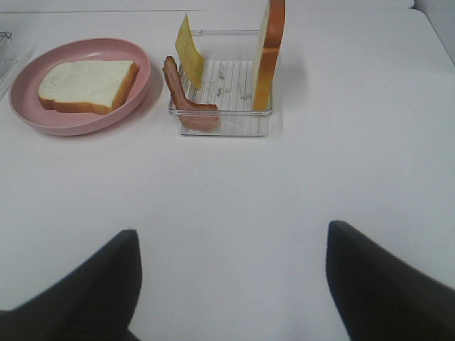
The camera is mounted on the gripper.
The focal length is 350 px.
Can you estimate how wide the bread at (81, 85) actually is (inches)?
About 5.1 inches across.

